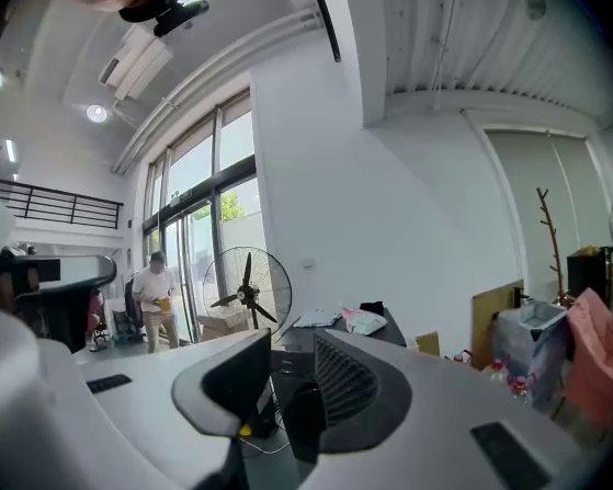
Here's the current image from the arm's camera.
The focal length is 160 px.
(1) From the viewpoint of this shot, is the spot at pixel (347,166) under 60cm away?
A) No
B) Yes
Solution: A)
(2) Is the camera more than 600cm away from the spot at pixel (243,105)?
A) Yes
B) No
Solution: B)
(3) How far away from the viewer does the spot at pixel (213,297) sit?
A) 104cm
B) 49cm
C) 221cm
Solution: C)
(4) what is distance between the spot at pixel (350,226) and the spot at pixel (347,166)
A) 252cm
B) 526cm
C) 58cm
D) 121cm
Solution: C)
(5) Is the spot at pixel (360,328) more in the foreground than the spot at pixel (350,226)?
A) No
B) Yes
Solution: B)
